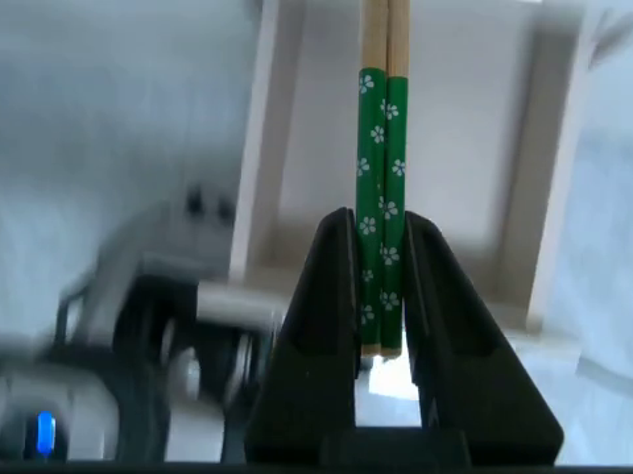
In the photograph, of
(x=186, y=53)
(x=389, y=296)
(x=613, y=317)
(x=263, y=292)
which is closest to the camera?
(x=389, y=296)

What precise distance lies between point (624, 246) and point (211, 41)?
0.917m

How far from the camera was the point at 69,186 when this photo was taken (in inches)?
42.38

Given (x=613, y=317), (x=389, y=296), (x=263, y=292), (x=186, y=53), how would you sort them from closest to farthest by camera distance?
(x=389, y=296), (x=263, y=292), (x=186, y=53), (x=613, y=317)

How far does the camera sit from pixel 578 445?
3.263 ft

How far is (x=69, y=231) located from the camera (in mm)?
1103

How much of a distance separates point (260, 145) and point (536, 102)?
1.144 ft

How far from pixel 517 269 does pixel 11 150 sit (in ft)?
3.804

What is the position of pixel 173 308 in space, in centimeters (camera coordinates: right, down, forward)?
(-28.3, 14.3, 88.1)

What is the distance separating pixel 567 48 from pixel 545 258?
23.3 centimetres

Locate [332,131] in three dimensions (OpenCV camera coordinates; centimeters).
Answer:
(2.4, -14.9, 60.4)

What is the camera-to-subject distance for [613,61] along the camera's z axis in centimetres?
50.2

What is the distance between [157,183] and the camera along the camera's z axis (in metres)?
1.036

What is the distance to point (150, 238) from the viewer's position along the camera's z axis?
882mm

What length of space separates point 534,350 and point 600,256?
64.5 centimetres

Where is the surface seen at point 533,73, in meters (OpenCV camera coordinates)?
(0.287, -0.218, 0.549)

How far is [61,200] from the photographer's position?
1.088 meters

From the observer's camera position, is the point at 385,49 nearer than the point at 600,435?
Yes

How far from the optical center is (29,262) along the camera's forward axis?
44.97 inches

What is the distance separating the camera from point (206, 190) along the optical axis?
1016mm

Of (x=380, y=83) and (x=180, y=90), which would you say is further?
(x=180, y=90)

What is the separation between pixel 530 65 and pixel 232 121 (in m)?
0.632

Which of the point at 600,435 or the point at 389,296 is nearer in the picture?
the point at 389,296
